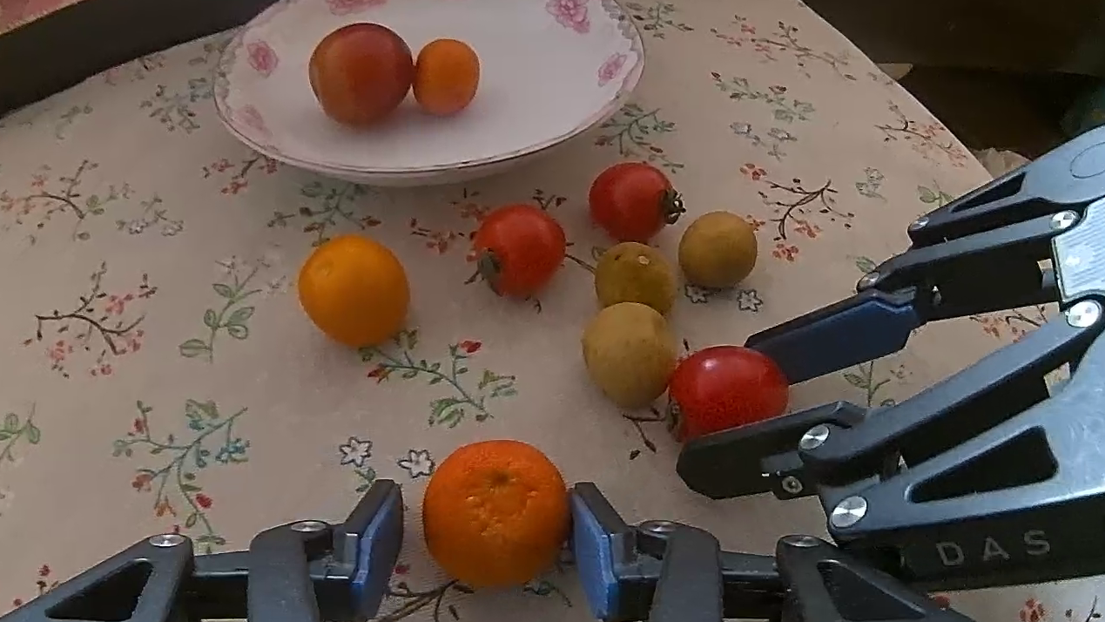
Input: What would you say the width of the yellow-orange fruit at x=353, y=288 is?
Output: 3.3 cm
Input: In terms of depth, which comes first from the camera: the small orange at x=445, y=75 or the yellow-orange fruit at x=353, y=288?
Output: the yellow-orange fruit
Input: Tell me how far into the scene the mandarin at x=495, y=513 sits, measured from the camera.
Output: 13.5 cm
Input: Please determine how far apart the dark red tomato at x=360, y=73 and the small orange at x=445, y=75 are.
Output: 3.3 cm
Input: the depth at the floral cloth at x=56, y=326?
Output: 20.6 cm
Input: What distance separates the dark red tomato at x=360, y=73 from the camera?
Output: 23.2 cm
